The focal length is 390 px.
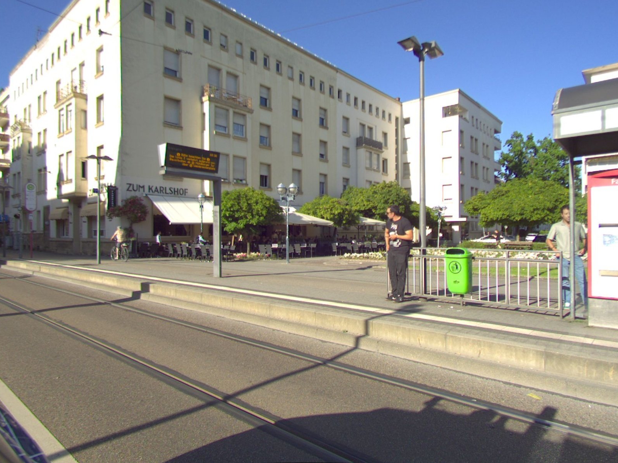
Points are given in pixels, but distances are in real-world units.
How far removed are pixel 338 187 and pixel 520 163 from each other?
43.6 metres

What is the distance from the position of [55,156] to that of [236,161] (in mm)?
15469

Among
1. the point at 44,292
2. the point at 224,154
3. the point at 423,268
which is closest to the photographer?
the point at 423,268

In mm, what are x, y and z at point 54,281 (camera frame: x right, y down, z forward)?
(-8448, 1629, 12830)

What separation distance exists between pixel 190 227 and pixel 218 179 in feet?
58.5

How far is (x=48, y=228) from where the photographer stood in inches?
1353

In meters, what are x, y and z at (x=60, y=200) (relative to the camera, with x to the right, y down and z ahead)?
(-18.56, -2.26, 28.91)

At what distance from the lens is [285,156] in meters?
34.7

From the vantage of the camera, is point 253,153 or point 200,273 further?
point 253,153

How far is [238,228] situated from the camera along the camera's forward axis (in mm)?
22528

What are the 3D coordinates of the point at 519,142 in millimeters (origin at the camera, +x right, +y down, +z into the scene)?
(38688, -15824, 70422)

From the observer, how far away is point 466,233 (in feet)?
160

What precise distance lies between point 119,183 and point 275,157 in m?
13.7

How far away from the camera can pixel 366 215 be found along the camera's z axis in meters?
38.1

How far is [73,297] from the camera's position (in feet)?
31.2

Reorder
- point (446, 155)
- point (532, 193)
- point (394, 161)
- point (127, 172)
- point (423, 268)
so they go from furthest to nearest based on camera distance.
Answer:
1. point (394, 161)
2. point (446, 155)
3. point (532, 193)
4. point (127, 172)
5. point (423, 268)

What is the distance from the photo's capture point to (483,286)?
6.13m

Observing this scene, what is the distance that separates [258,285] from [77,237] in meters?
26.0

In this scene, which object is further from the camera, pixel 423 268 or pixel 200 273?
pixel 200 273

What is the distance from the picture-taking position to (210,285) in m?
9.15

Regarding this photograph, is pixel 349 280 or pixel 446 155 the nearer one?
pixel 349 280

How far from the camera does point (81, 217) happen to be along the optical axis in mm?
26600

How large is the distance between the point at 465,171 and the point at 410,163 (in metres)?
6.86
